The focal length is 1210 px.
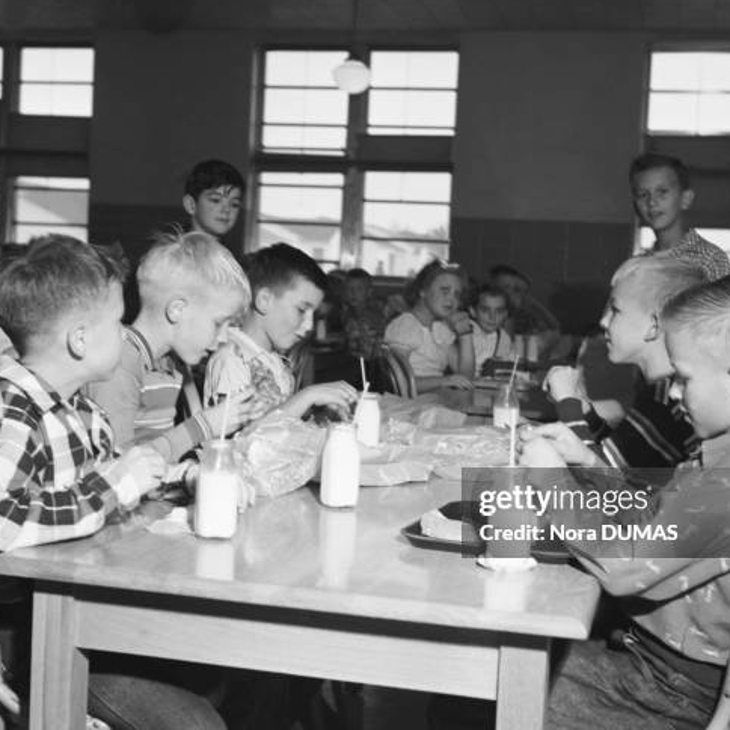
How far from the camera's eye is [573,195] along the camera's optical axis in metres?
9.87

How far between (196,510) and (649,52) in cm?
898

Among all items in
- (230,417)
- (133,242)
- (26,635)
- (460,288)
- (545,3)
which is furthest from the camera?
(133,242)

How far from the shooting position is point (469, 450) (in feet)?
8.70

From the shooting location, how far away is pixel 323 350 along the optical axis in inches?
239

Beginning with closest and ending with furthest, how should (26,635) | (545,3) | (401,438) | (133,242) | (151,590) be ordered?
(151,590) < (26,635) < (401,438) < (545,3) < (133,242)

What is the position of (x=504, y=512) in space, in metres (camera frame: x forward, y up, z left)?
(1.58, -0.19, -0.18)

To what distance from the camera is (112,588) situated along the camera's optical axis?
1.53 m

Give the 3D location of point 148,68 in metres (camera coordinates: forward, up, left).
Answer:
(10.81, 2.65, 1.93)

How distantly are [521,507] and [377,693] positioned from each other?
169cm

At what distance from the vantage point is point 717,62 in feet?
32.3

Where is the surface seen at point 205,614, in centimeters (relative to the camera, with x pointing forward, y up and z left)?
(150, -31, 20)

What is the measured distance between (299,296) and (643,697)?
153 cm

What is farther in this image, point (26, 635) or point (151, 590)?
point (26, 635)

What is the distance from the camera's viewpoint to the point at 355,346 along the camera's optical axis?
6235 mm

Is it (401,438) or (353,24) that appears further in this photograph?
(353,24)

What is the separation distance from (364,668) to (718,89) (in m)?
9.25

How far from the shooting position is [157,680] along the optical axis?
1.74 metres

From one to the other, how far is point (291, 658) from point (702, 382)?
29.6 inches

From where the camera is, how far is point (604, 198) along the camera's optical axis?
32.2 feet

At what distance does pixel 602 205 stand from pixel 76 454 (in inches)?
333

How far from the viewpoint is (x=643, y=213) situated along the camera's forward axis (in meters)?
4.01

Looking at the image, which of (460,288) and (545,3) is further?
(545,3)
